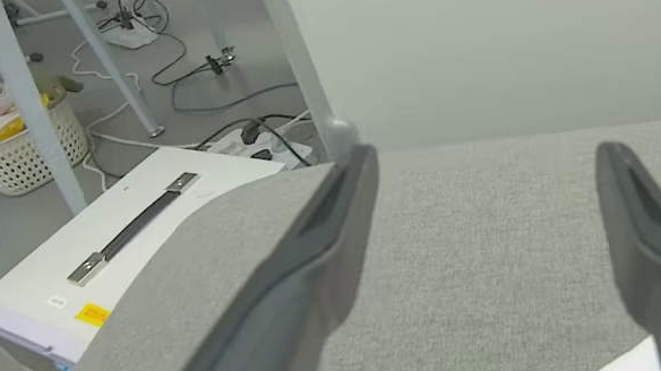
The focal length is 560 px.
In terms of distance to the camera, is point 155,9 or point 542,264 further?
point 155,9

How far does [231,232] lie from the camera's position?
16.71 inches

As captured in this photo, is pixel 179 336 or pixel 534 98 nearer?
pixel 179 336

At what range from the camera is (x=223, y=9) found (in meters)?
1.953

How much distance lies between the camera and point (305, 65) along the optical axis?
0.666m

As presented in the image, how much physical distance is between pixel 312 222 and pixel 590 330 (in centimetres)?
21.0

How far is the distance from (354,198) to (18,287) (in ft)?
2.587

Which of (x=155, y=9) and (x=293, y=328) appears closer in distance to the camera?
(x=293, y=328)

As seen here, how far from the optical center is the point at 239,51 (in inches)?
64.51

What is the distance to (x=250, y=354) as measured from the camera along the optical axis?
0.072m

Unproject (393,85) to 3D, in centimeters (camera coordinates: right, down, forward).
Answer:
(7.3, -11.8, 64.7)

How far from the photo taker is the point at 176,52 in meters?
1.756

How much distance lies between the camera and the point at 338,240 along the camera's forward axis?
86mm

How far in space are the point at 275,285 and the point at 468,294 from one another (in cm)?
23.0

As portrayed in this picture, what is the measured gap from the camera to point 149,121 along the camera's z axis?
135.0cm

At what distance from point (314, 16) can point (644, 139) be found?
391mm

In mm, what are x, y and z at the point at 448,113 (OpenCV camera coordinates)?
(140, -86, 650)

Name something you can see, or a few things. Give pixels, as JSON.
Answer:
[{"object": "white basket", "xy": [16, 144]}]
